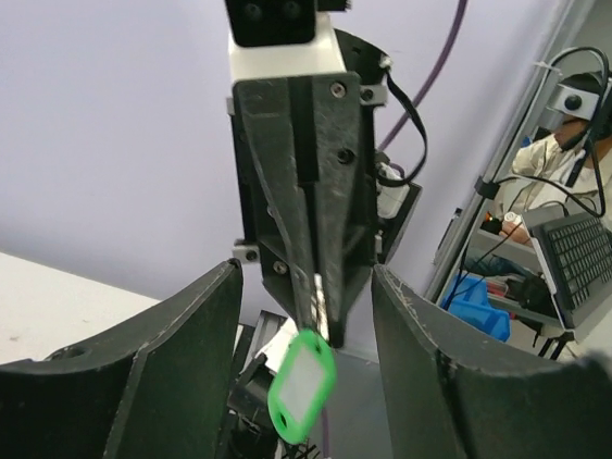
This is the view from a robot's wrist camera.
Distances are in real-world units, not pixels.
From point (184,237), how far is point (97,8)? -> 403 mm.
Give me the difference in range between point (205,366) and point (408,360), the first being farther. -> 23 mm.
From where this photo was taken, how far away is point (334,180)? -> 182 mm.
